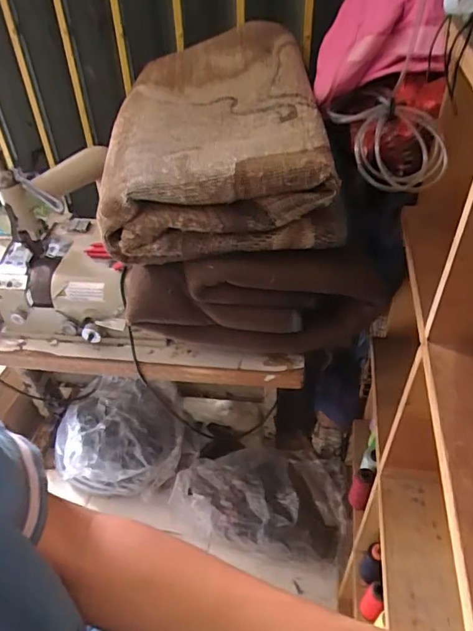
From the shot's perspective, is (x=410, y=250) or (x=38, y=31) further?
(x=38, y=31)

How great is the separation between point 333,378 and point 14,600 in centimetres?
118.3

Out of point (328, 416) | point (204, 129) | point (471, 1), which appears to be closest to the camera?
point (471, 1)

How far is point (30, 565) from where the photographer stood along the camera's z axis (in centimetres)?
28.1

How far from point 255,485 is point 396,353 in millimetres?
553

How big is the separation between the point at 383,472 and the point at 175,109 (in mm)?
720

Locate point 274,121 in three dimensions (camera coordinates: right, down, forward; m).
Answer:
(0.065, -0.329, 0.811)

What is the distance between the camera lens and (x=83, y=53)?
1.036 meters

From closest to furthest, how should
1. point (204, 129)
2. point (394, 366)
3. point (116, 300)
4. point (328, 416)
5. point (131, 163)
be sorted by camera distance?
1. point (131, 163)
2. point (204, 129)
3. point (116, 300)
4. point (394, 366)
5. point (328, 416)

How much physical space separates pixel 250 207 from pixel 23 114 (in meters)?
0.802

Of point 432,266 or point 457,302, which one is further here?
point 432,266

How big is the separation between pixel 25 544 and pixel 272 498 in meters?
1.091

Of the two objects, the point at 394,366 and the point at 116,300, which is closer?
the point at 116,300

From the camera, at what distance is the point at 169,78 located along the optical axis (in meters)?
0.919

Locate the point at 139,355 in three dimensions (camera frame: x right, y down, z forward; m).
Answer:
(-0.191, 0.079, 0.941)

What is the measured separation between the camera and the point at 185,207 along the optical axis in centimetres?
69.3

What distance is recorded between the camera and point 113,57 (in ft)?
3.356

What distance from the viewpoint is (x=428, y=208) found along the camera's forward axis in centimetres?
78.2

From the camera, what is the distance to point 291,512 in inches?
49.15

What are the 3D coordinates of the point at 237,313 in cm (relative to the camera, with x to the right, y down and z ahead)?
(0.2, -0.3, 81.6)

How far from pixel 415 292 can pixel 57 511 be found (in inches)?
29.24

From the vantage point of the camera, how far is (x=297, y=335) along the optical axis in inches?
34.21

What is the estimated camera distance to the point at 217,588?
33.3cm
